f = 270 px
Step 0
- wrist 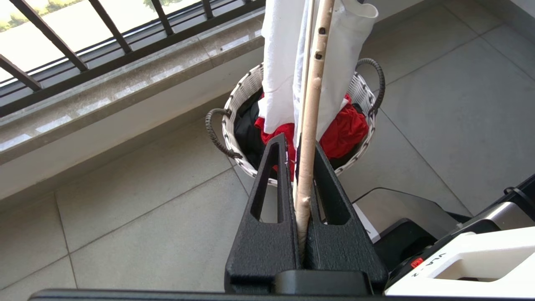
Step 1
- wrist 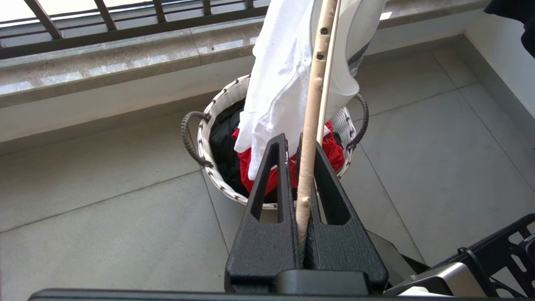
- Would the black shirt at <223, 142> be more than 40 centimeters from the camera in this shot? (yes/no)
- Yes.
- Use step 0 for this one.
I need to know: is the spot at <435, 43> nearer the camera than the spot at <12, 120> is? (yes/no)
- No.
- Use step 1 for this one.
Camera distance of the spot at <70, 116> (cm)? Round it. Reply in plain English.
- Somewhere near 85 centimeters.
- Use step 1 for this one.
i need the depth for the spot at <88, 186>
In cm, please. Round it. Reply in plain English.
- That's 91 centimeters.
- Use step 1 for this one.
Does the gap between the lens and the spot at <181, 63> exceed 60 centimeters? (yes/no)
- Yes.
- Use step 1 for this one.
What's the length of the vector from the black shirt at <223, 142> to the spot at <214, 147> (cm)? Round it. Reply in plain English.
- Looks like 3 centimeters.
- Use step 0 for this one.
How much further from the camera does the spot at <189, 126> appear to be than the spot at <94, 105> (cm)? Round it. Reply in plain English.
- The spot at <189, 126> is 30 centimeters farther back.
